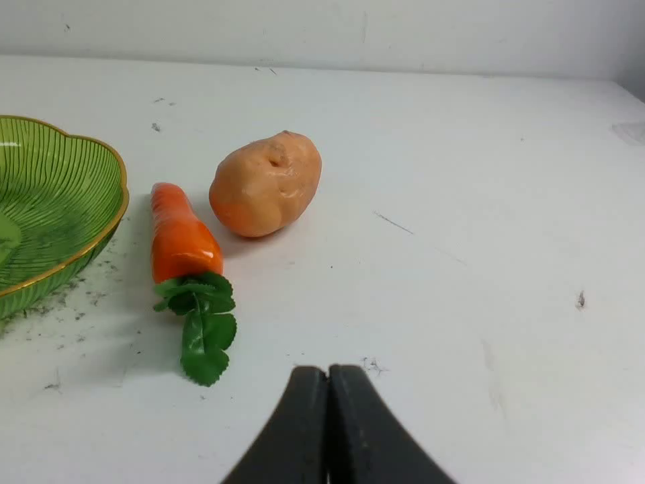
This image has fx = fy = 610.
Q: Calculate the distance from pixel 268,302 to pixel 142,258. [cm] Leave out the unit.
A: 9.3
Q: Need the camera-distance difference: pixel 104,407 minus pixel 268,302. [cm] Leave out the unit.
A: -7.6
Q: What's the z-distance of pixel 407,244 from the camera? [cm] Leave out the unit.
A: 43.6
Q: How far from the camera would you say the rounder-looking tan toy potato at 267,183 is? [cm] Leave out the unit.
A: 38.4
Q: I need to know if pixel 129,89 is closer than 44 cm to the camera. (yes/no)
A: No
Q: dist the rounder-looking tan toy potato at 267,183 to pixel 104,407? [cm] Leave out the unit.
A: 16.4
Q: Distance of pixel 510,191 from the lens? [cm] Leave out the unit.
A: 52.1
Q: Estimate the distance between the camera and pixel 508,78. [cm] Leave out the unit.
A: 77.9
